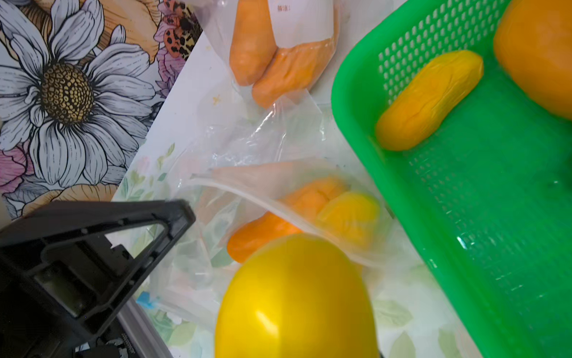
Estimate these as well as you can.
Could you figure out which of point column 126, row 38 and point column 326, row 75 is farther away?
point column 126, row 38
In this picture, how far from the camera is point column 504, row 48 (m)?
0.228 meters
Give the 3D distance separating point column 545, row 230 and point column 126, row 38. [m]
0.716 meters
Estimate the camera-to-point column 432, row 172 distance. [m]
0.268 meters
